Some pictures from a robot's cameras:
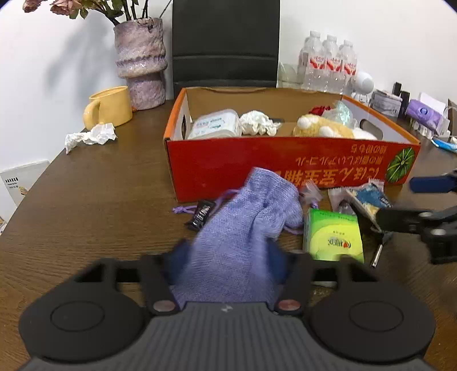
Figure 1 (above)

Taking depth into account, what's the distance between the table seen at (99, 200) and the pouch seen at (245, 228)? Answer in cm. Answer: The distance from the table seen at (99, 200) to the pouch seen at (245, 228) is 17.8 cm.
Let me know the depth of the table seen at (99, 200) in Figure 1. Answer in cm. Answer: The camera is separated from the table seen at (99, 200) in Figure 1 by 22.3 cm.
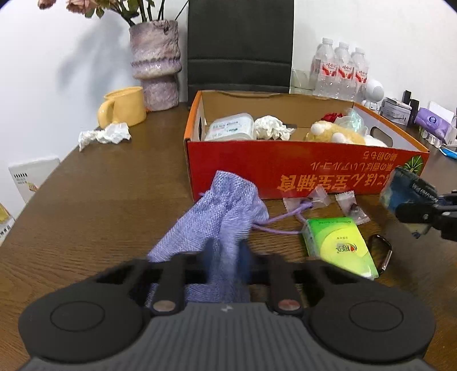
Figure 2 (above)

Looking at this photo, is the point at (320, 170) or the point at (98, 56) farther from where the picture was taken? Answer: Between the point at (320, 170) and the point at (98, 56), the one lying at greater depth is the point at (98, 56).
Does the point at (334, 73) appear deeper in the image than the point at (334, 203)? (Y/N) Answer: Y
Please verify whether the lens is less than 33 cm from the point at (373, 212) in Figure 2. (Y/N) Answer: Y
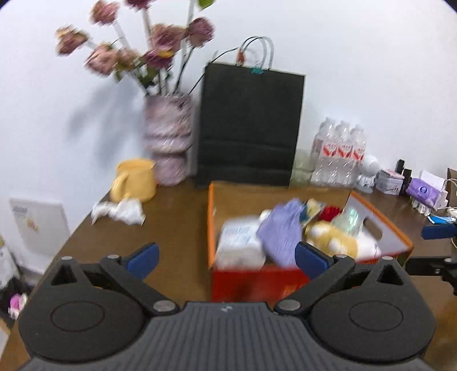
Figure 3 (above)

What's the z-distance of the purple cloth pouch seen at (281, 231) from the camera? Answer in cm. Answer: The camera is separated from the purple cloth pouch seen at (281, 231) by 34.1 cm.
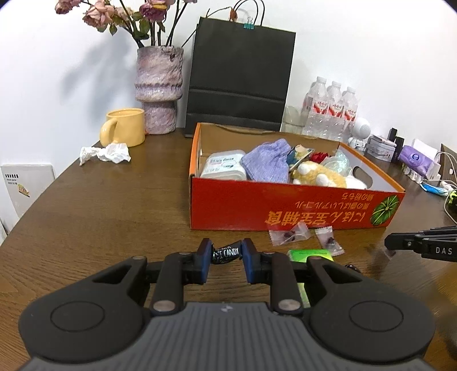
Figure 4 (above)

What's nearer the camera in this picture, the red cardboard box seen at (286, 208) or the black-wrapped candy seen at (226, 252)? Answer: Checking the red cardboard box seen at (286, 208) against the black-wrapped candy seen at (226, 252), the one with less depth is the black-wrapped candy.
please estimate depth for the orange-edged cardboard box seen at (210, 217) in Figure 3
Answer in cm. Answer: Seen from the camera, the orange-edged cardboard box seen at (210, 217) in Figure 3 lies at a depth of 29.9 cm.
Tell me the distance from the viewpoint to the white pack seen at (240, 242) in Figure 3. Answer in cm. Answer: The white pack seen at (240, 242) in Figure 3 sits 28.8 cm from the camera.
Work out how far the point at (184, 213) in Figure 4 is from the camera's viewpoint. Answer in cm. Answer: The point at (184, 213) in Figure 4 has a depth from the camera of 27.3 cm.
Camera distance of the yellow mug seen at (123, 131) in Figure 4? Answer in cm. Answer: The camera's distance to the yellow mug seen at (123, 131) in Figure 4 comes out to 42.6 cm.
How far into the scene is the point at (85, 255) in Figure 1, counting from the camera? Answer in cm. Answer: From the look of it, the point at (85, 255) in Figure 1 is 16.1 cm from the camera.
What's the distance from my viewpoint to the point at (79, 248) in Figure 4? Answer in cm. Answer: Relative to the camera, the point at (79, 248) in Figure 4 sits at a depth of 19.4 cm.
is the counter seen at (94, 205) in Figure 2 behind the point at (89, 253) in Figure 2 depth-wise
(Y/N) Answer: Y
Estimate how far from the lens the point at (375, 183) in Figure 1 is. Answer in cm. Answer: Relative to the camera, the point at (375, 183) in Figure 1 sits at a depth of 21.7 cm.
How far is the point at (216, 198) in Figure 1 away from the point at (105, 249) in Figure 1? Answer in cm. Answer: The Euclidean distance from the point at (216, 198) in Figure 1 to the point at (105, 249) in Figure 1 measures 12.0 cm.
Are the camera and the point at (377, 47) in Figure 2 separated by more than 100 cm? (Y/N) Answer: N
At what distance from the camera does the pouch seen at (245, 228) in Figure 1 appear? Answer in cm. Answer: The z-distance from the camera to the pouch seen at (245, 228) in Figure 1 is 16.2 cm.
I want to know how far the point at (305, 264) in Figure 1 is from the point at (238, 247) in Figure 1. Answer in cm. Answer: The point at (305, 264) in Figure 1 and the point at (238, 247) in Figure 1 are 7.2 cm apart.
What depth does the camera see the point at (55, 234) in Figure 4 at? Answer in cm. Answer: The range from the camera to the point at (55, 234) in Figure 4 is 20.1 cm.
